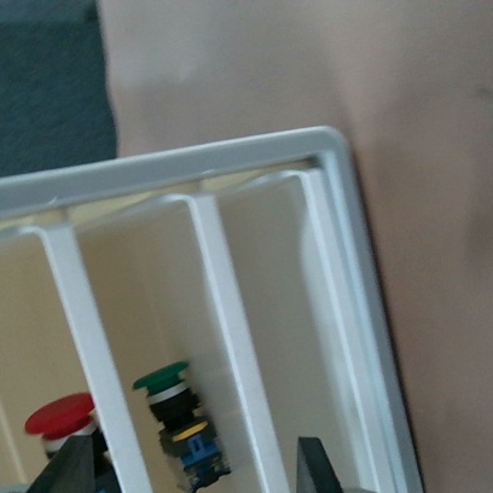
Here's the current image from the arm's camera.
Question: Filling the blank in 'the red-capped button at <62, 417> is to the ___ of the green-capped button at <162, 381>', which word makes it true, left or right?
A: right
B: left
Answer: B

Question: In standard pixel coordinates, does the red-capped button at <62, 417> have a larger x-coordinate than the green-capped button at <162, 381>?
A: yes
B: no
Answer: B

